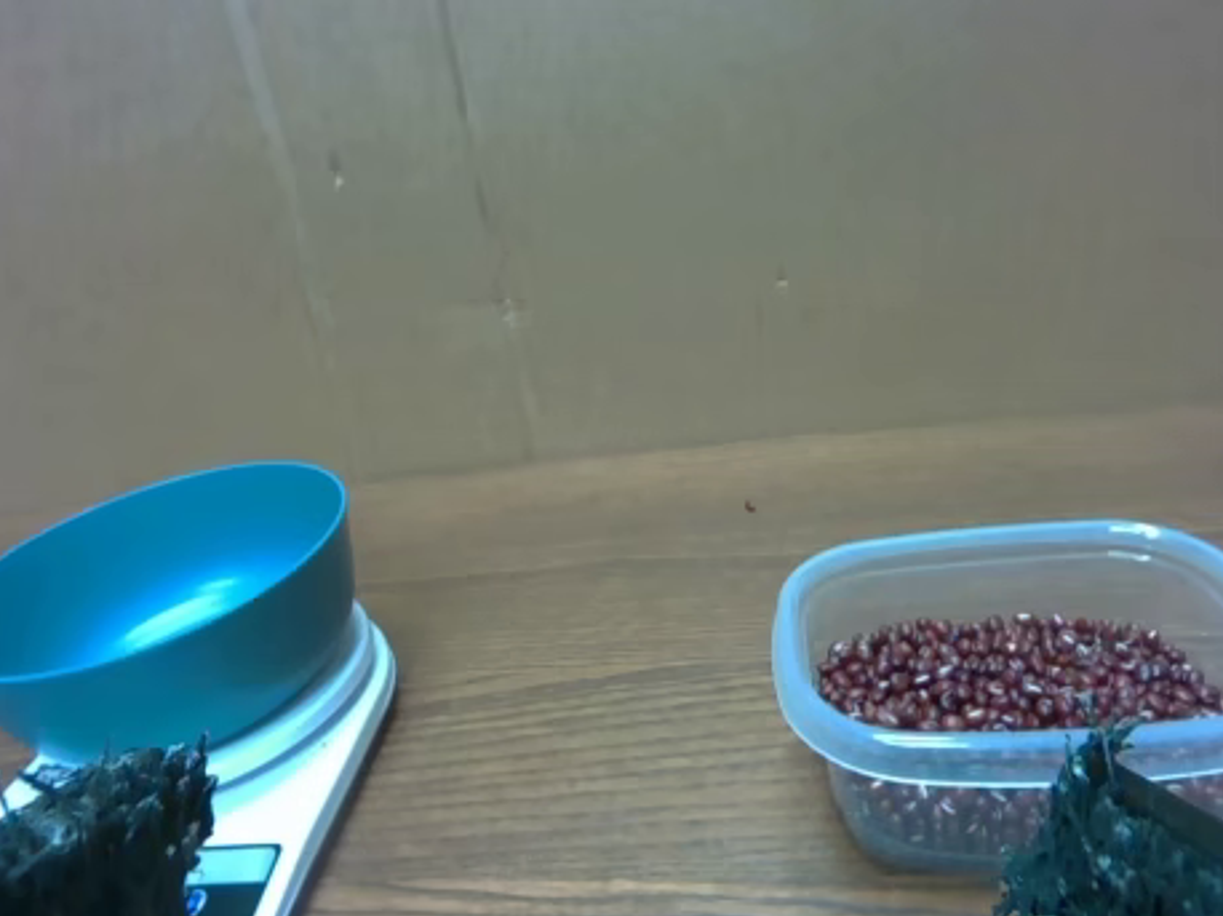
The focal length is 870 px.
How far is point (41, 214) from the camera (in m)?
0.616
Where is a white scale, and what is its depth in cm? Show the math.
Position in the image: (292, 765)
Endpoints: (208, 754), (336, 814)
Span in pixels = sqrt((336 - 208)^2 + (814 - 754)^2) = 141 px
Real span: about 5.6 cm
Depth = focal length * real span / span in pixels = 870 * 5.6 / 141 = 34.6 cm
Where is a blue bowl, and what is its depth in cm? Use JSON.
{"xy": [190, 650], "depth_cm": 30.8}
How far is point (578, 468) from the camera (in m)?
0.634
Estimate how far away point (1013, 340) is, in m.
0.579
